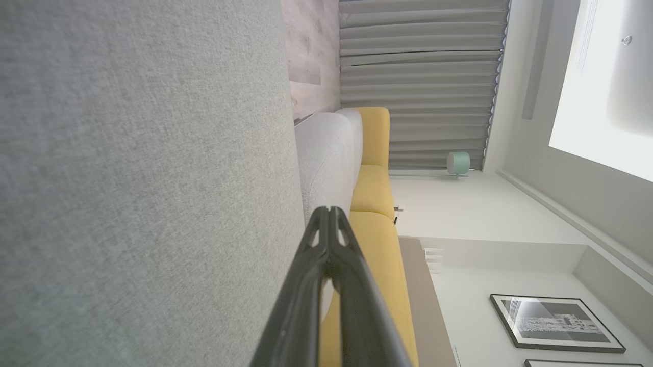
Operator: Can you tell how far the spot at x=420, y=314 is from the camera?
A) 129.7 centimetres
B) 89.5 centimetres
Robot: A)
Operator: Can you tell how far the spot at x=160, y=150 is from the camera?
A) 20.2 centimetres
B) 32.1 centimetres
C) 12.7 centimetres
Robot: C)
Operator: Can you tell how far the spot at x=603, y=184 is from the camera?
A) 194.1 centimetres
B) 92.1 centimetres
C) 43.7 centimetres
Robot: A)
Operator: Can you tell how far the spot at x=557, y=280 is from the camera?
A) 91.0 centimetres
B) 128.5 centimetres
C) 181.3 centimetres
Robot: C)
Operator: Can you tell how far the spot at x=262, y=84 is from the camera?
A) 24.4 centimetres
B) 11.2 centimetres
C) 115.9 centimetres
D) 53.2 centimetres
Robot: A)
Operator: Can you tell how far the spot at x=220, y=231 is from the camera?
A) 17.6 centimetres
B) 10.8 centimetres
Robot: A)
